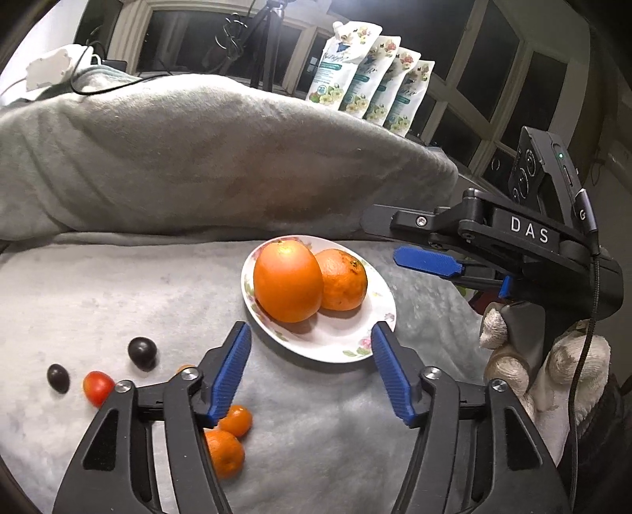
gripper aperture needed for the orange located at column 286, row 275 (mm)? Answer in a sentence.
The true width of the orange located at column 286, row 275 is 65 millimetres.
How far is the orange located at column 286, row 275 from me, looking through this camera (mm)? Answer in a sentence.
Along the camera's viewing axis, the orange located at column 286, row 275 is 210 millimetres out.
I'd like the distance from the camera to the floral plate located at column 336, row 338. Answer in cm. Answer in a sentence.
Seen from the camera, the floral plate located at column 336, row 338 lies at a depth of 25.2 centimetres.
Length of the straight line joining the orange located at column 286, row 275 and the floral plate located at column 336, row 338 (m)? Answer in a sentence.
The vector from the orange located at column 286, row 275 to the floral plate located at column 336, row 338 has a length of 0.095 metres.
